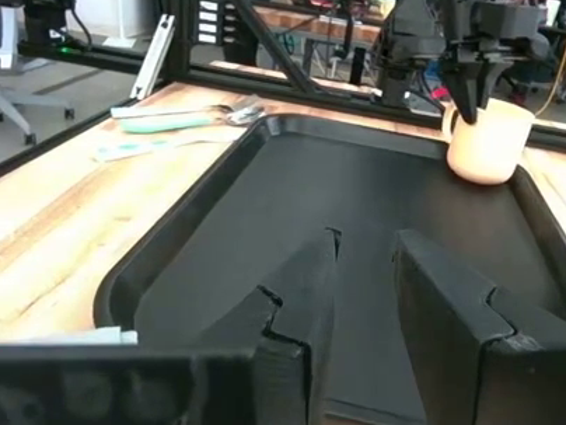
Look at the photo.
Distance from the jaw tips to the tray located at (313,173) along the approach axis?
40.0 centimetres along the approach axis.
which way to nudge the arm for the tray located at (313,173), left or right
Should be left.
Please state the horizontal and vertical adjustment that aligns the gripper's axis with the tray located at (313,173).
You'd move 3.4 centimetres left and 12.7 centimetres down.
